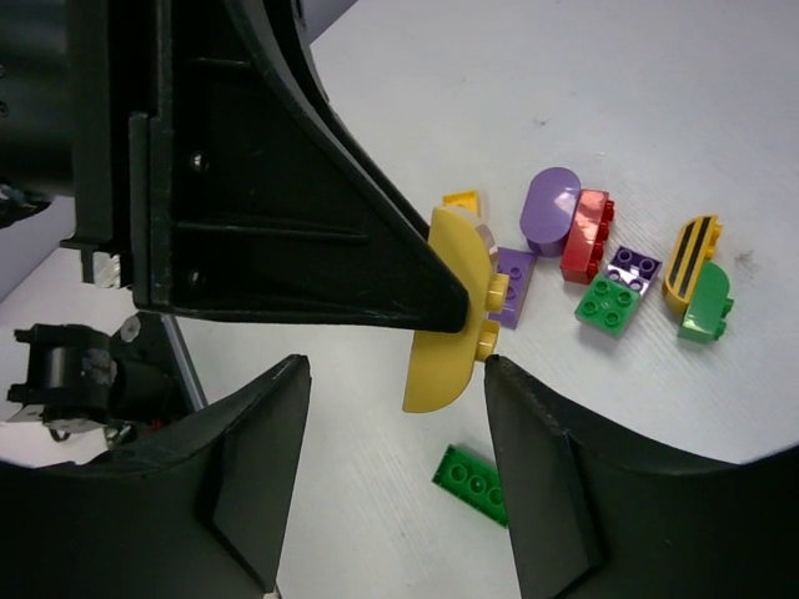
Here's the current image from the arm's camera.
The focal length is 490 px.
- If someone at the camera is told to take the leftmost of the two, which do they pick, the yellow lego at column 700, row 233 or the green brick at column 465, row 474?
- The green brick.
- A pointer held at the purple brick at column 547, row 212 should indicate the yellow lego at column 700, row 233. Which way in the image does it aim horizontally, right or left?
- Right.
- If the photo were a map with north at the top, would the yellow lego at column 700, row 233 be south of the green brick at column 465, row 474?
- No.
